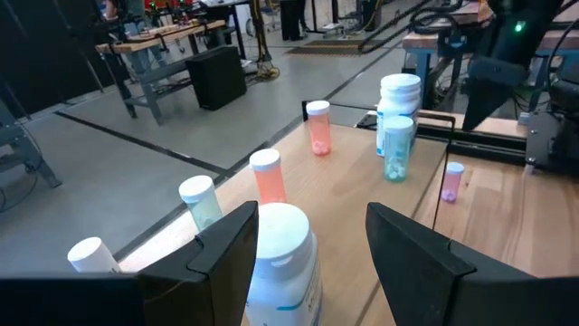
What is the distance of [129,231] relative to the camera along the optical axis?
5.758 ft

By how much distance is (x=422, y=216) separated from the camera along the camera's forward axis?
441 millimetres

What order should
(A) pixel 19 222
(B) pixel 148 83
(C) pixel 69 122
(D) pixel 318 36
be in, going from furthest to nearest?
(D) pixel 318 36 → (C) pixel 69 122 → (B) pixel 148 83 → (A) pixel 19 222

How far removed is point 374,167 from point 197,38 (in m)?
3.864

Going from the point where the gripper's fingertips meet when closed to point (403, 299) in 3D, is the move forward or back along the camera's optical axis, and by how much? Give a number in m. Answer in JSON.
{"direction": "back", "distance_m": 0.030}

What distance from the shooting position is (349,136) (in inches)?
15.02

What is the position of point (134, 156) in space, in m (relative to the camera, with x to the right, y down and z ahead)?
(-1.386, -0.082, 2.573)

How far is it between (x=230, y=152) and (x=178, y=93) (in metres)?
1.886

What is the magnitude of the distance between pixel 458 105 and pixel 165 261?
2.531m

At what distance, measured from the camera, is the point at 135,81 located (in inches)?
125.32

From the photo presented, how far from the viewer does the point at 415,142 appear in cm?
34.4

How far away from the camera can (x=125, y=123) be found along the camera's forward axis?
3.245 m

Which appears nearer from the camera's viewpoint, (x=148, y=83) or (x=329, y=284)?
(x=329, y=284)

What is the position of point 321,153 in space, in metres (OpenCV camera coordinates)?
(0.036, -0.014, 0.352)

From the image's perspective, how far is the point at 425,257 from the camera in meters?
0.068

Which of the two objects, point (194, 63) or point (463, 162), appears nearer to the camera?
point (463, 162)

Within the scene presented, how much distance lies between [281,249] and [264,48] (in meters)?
4.372

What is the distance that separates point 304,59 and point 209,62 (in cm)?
188.2

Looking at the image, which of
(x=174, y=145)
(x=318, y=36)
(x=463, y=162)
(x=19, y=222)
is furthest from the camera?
(x=318, y=36)

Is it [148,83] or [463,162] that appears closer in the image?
[463,162]

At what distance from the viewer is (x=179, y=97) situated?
12.083 ft

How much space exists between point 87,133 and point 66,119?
2.489ft

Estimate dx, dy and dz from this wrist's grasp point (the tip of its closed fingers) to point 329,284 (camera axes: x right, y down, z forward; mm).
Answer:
(17, 65, 98)

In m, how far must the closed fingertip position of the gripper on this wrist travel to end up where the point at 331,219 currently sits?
0.155

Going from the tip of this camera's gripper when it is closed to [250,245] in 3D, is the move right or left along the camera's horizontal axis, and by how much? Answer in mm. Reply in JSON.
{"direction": "left", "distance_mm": 23}

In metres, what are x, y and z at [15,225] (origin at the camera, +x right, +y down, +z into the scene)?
(-1.861, 0.408, 1.959)

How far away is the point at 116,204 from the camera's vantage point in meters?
2.011
